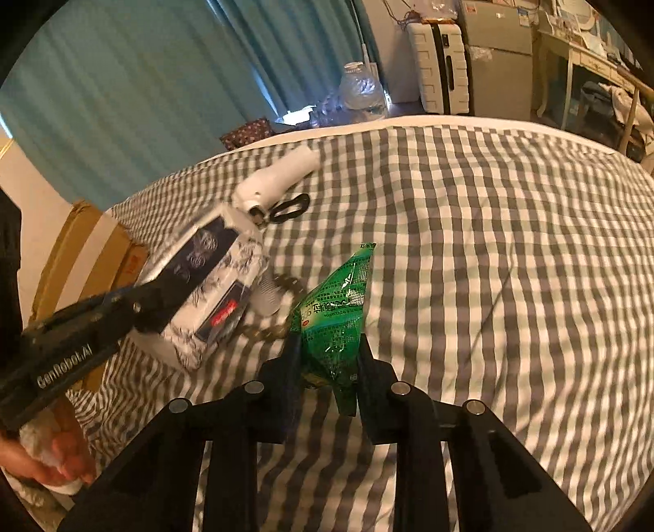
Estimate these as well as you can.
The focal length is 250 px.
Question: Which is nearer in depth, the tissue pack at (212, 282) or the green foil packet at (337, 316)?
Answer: The green foil packet is closer.

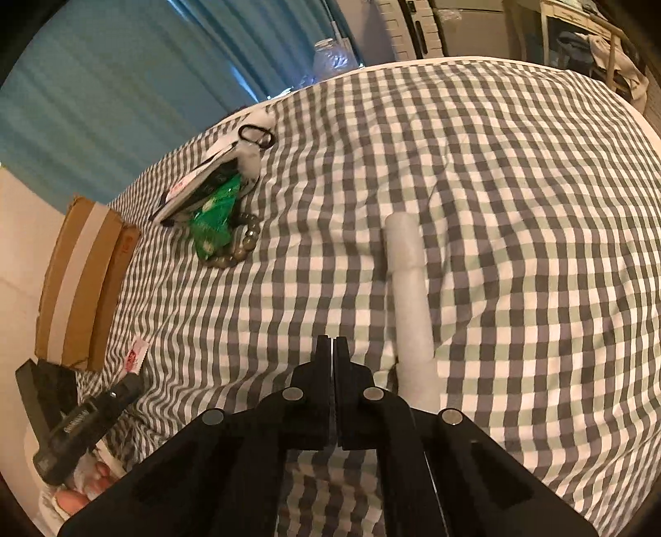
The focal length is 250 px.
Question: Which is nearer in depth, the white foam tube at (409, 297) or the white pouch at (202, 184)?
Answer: The white foam tube is closer.

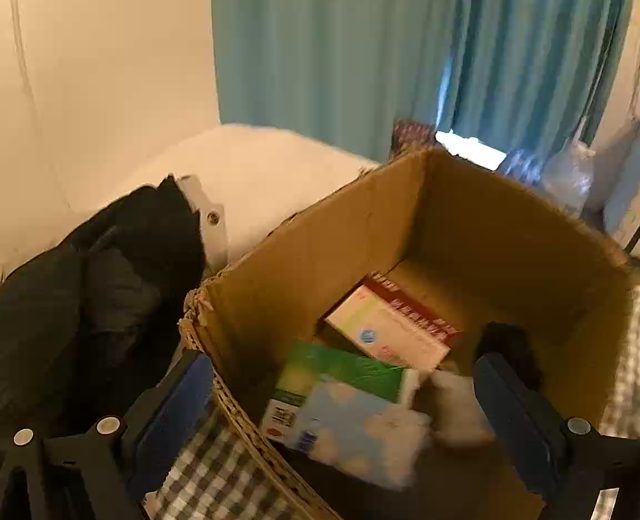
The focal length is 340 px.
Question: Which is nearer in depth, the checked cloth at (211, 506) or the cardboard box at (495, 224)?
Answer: The checked cloth is closer.

